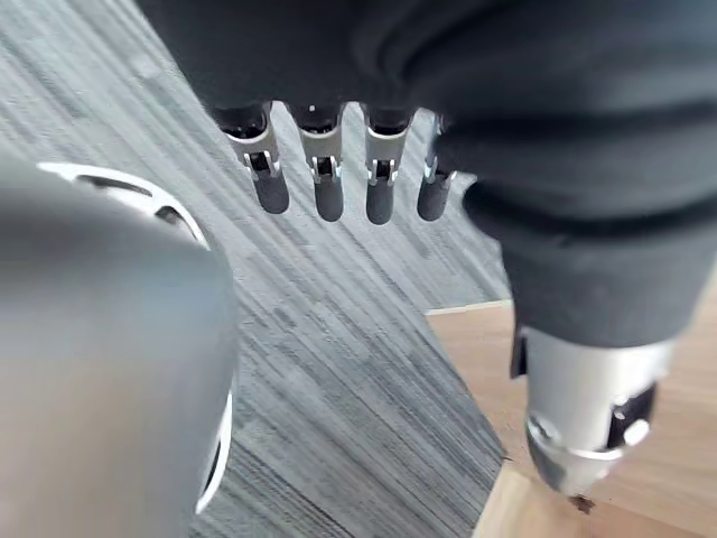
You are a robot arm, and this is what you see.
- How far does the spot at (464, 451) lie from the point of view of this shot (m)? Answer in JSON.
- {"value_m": 0.745}
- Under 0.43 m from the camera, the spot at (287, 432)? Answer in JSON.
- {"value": false}
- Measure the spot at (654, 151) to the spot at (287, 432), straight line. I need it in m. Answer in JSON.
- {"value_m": 0.625}
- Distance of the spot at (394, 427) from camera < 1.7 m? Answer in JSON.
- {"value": true}
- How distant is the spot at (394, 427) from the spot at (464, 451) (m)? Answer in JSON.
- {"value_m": 0.191}
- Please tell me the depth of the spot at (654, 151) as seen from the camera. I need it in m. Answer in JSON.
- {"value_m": 0.040}
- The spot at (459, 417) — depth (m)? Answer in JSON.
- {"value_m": 0.755}
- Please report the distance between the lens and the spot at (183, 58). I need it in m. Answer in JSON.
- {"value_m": 0.062}
